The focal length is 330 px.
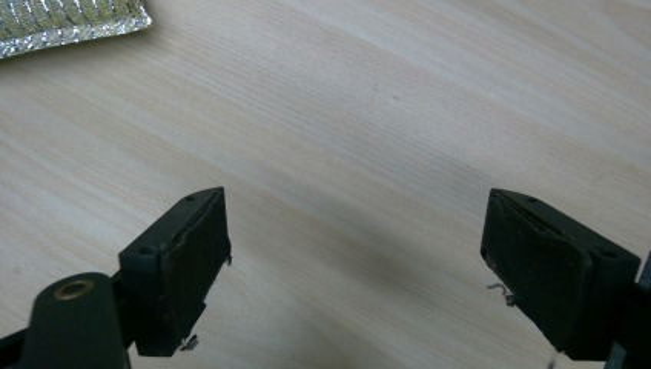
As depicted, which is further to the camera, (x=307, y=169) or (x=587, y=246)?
(x=307, y=169)

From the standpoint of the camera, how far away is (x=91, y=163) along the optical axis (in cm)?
14.9

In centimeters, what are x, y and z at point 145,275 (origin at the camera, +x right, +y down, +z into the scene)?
(-3.4, 1.7, 6.2)

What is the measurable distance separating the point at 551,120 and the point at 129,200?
18.9cm

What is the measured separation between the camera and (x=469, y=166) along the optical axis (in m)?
0.145

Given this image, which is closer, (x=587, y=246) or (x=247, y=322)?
(x=587, y=246)

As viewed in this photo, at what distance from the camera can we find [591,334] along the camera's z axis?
6.4 cm

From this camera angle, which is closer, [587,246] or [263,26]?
[587,246]

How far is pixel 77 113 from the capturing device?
0.152m

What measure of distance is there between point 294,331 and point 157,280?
0.090 meters

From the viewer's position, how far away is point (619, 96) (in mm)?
147

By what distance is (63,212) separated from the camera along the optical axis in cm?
14.6

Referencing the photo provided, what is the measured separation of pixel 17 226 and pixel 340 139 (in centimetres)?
14.7

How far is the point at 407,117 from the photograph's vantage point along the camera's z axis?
0.485ft

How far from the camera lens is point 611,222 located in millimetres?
140

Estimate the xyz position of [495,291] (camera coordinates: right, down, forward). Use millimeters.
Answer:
(71, 45, 138)
